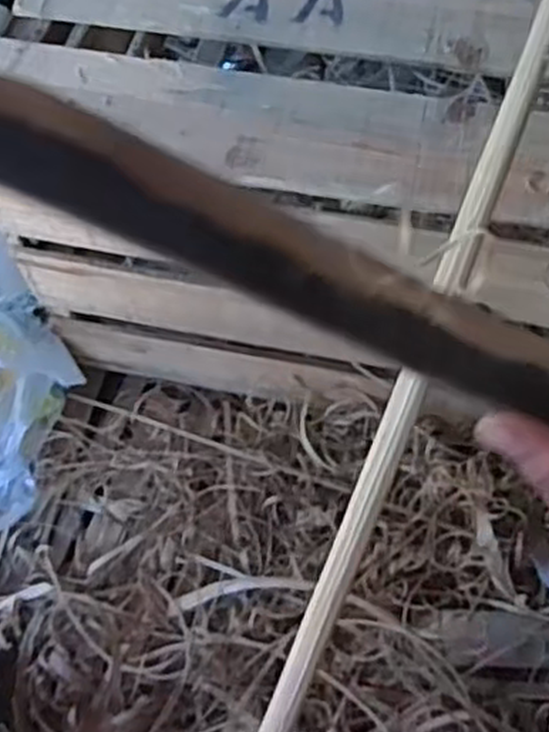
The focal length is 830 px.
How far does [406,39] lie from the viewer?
569mm

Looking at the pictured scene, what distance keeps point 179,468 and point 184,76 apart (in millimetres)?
374

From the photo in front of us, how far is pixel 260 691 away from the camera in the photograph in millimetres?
699

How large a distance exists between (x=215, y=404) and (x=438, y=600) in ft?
0.931

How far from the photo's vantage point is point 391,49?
1.856ft

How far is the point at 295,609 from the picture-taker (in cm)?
71.9

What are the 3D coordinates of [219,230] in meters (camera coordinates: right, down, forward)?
(-0.019, -0.046, 0.278)

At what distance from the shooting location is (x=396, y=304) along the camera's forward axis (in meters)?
0.287

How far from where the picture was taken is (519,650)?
2.202 ft

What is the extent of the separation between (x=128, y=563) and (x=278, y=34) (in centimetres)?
48.9

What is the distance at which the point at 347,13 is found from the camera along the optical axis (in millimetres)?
581

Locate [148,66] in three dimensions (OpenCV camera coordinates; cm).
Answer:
(-9.1, -21.5, 57.1)

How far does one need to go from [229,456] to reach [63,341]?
190mm

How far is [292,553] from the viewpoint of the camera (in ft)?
2.438

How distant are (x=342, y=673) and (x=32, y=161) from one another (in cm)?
53.0

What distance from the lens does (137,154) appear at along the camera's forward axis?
0.273 m

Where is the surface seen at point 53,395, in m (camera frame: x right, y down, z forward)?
(-0.204, 0.024, 0.781)

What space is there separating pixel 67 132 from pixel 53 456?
1.963 ft
